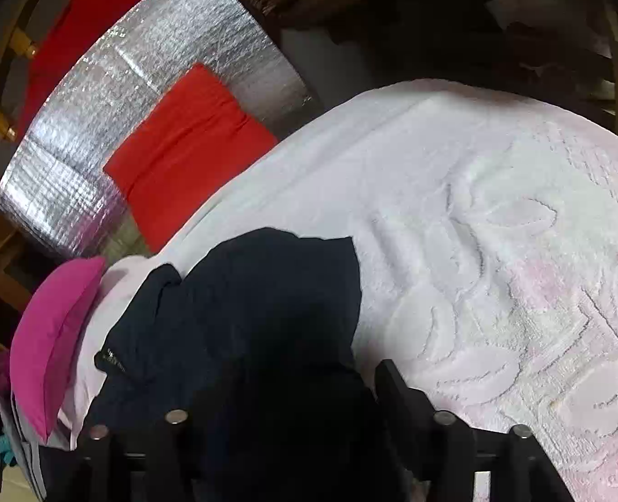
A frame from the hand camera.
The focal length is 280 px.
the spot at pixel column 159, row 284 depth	300 millimeters.
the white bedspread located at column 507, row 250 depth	146 millimeters.
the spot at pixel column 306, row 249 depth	200 millimeters.
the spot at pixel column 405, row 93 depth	375 millimeters.
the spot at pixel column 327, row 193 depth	298 millimeters.
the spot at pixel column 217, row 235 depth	393 millimeters.
